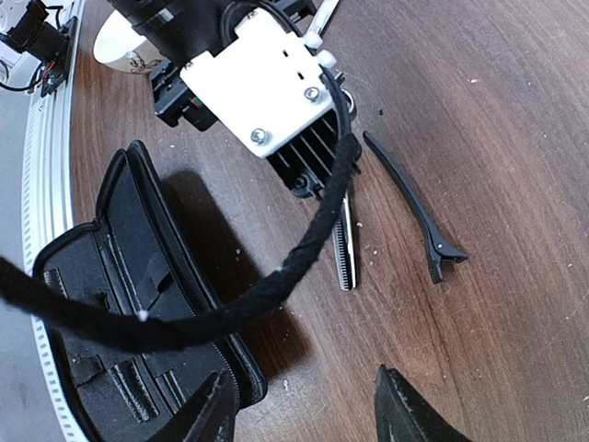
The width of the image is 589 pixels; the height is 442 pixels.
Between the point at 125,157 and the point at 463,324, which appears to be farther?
the point at 125,157

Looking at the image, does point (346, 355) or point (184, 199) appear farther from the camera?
point (184, 199)

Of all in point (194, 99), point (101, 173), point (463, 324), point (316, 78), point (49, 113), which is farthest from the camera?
point (49, 113)

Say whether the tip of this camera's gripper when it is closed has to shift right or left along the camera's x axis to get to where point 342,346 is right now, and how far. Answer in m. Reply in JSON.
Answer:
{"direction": "right", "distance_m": 0.028}

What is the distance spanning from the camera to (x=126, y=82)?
1.027ft

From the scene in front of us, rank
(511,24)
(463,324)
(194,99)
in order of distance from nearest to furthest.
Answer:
1. (194,99)
2. (463,324)
3. (511,24)

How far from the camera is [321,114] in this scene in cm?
11.1

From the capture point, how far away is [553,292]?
164 millimetres

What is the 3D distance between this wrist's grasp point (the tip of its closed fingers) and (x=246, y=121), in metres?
0.099

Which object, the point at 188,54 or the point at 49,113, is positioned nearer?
the point at 188,54

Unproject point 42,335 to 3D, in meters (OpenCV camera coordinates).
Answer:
(-0.310, 0.141, 0.270)

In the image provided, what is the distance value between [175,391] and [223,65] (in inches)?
9.14

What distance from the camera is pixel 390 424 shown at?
2.98 inches

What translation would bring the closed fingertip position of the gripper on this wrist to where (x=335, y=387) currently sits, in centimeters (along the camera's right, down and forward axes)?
(2.3, 6.0, 9.9)

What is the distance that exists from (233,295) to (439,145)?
186 millimetres

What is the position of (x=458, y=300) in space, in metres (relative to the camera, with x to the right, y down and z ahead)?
(0.105, 0.054, 0.183)

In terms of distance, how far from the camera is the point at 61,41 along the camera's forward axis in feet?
1.221

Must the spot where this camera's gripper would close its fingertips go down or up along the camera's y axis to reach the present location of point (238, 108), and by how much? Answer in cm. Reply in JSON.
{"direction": "up", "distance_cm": 9.9}

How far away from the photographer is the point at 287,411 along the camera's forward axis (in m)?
0.195

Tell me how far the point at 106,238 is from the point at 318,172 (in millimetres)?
235

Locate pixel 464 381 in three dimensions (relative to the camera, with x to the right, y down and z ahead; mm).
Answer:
(111, 109, 170)

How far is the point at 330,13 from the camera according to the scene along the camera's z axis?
25.3cm

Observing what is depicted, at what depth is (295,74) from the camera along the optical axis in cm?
11.5

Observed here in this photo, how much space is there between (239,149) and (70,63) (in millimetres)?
411

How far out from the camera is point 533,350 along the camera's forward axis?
160mm

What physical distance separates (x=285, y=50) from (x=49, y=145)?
0.415m

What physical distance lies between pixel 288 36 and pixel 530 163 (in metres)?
0.192
